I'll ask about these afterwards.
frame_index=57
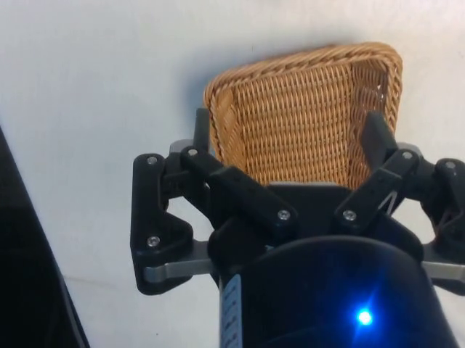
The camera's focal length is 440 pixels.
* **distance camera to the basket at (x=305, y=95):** 48.4 cm
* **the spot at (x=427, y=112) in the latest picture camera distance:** 52.1 cm
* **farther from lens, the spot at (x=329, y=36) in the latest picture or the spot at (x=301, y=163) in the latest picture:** the spot at (x=301, y=163) in the latest picture
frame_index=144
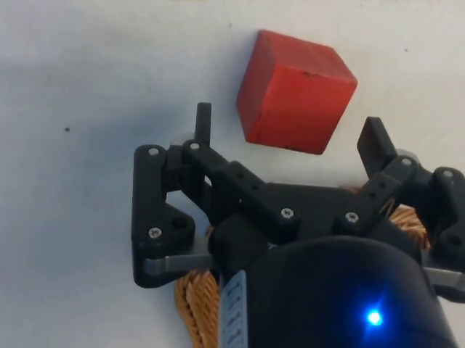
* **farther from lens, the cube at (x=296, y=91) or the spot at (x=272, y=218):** the cube at (x=296, y=91)
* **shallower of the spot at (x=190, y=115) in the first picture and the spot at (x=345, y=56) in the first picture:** the spot at (x=345, y=56) in the first picture
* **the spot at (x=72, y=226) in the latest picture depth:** 33.6 cm
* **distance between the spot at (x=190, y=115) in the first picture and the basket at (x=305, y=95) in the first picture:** 13.1 cm
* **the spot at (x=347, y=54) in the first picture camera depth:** 40.4 cm
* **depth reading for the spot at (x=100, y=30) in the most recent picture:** 24.9 cm
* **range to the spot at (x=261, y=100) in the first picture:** 48.4 cm
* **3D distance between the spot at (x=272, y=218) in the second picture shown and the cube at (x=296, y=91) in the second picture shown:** 11.5 cm
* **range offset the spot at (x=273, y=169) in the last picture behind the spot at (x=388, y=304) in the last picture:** 22.2 cm
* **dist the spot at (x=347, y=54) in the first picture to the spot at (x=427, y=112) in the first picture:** 17.4 cm
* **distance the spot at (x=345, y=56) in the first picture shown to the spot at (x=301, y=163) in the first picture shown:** 16.5 cm
